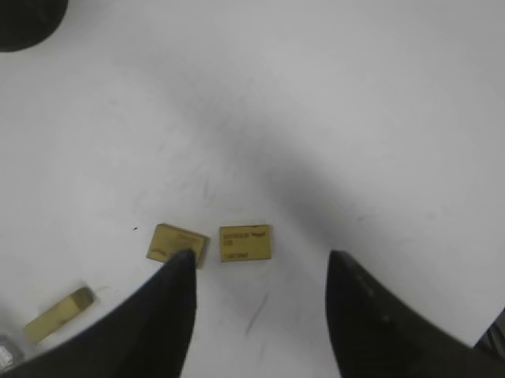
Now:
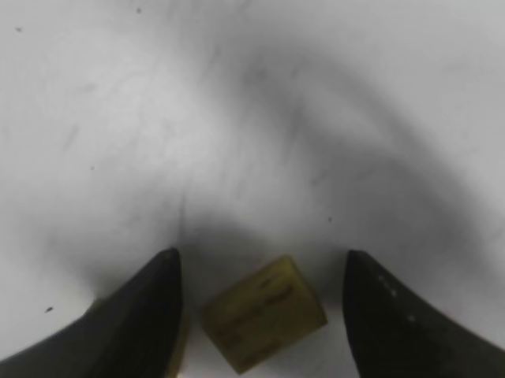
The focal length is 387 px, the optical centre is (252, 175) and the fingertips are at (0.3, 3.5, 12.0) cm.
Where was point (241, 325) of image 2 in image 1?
[235, 238]
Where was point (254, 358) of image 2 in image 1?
[232, 257]
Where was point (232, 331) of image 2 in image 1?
[230, 238]
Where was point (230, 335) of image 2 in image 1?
[228, 240]
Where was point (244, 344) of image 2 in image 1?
[232, 247]
